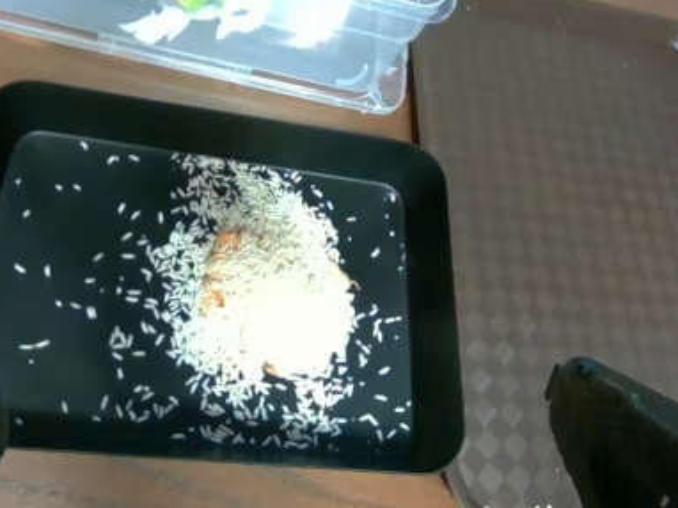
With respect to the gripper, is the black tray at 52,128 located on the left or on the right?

Left

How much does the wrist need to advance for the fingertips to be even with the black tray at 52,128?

0.26 meters

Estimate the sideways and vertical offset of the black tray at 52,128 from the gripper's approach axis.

0.13 meters to the left, 0.05 meters down

